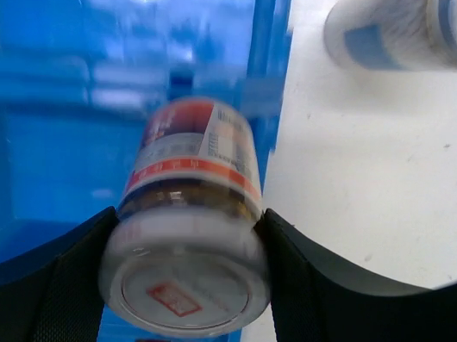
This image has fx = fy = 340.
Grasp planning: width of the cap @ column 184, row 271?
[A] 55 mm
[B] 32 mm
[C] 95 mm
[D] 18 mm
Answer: [A]
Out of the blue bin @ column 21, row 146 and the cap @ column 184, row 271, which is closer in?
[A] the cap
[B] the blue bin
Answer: [A]
